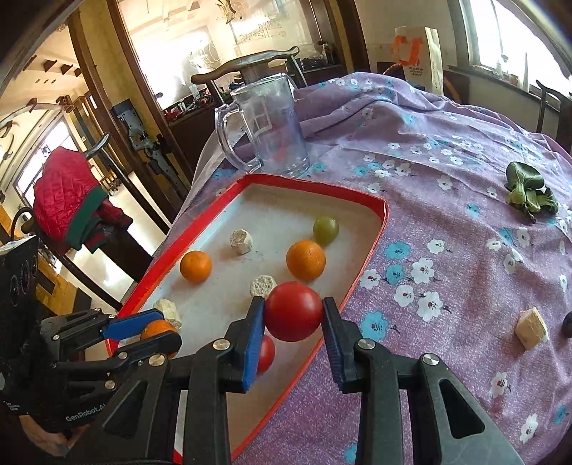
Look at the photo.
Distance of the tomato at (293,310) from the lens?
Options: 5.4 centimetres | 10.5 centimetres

10.5 centimetres

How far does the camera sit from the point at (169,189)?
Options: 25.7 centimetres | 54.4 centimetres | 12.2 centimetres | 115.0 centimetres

115.0 centimetres

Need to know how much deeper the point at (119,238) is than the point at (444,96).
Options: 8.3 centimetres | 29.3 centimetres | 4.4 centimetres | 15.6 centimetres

15.6 centimetres

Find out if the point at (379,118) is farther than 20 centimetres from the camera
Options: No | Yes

Yes

